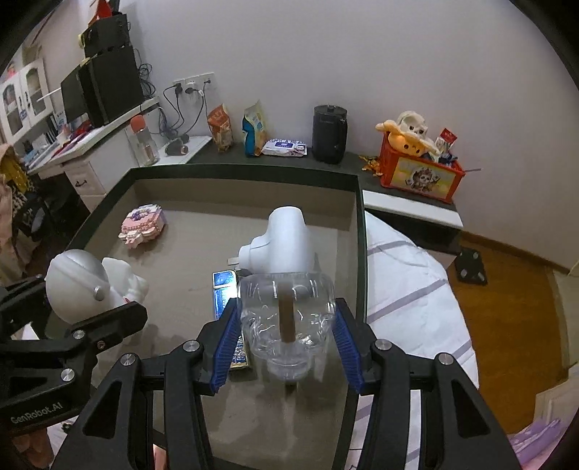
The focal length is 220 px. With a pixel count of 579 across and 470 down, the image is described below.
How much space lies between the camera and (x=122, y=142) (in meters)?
0.753

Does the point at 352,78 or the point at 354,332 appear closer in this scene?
the point at 354,332

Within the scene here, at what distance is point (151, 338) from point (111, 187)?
98.3 centimetres

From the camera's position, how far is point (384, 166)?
784 mm

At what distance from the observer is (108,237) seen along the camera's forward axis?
21.1 cm

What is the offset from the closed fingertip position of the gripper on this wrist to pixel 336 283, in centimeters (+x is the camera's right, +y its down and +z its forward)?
(4.3, -0.6, 5.7)

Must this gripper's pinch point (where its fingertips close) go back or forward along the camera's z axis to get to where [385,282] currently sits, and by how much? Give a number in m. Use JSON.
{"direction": "forward", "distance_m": 0.057}

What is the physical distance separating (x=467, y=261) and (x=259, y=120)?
1.380 meters

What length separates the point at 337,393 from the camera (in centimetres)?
13.0

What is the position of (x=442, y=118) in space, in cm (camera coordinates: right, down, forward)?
(68.6, -56.5, 67.0)

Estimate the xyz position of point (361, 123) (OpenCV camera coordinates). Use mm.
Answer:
(334, -544, 828)

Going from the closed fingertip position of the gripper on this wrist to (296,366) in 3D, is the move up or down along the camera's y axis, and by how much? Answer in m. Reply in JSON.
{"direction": "down", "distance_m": 0.021}

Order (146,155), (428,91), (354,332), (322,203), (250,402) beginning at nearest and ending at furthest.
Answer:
(354,332)
(250,402)
(322,203)
(428,91)
(146,155)

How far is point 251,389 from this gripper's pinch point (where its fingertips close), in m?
0.070

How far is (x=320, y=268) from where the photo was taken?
0.197m

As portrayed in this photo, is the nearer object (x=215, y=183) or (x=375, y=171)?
(x=215, y=183)

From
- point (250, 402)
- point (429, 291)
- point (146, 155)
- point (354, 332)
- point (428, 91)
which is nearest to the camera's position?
point (354, 332)

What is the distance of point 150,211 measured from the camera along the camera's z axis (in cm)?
21.7

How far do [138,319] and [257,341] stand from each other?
0.072m

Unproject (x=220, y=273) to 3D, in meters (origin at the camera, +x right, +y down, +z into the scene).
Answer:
(-0.053, 0.021, 0.177)

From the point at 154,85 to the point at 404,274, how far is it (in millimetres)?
1370

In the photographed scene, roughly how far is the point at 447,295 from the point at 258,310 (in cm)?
18.2

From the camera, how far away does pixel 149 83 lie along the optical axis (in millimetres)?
793

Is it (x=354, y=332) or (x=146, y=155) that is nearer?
(x=354, y=332)

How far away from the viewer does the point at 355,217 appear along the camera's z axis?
0.192 m

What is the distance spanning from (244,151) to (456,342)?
103.8cm

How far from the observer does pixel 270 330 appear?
0.107 m
